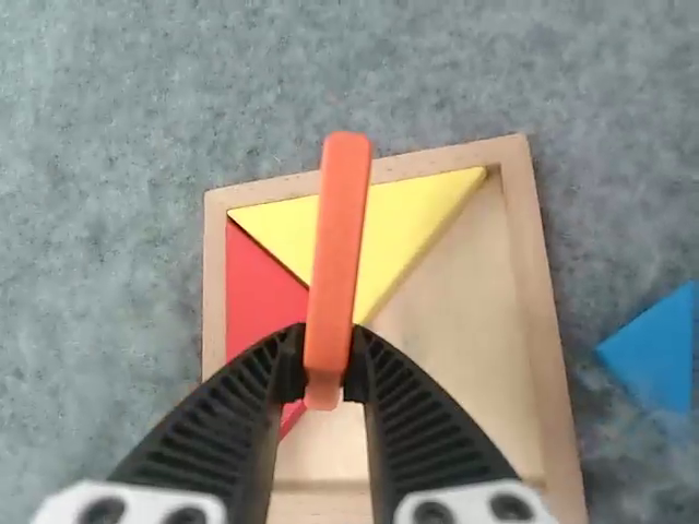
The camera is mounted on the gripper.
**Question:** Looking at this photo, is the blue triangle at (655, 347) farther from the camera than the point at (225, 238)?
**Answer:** no

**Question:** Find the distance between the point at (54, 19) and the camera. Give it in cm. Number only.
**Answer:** 25.1

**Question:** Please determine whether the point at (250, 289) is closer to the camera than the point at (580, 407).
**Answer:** no

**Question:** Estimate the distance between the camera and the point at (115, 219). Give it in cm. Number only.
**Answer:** 21.5

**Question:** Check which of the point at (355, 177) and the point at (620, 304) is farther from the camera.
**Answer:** point at (620, 304)

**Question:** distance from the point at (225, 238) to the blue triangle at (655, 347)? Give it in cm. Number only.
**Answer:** 14.4

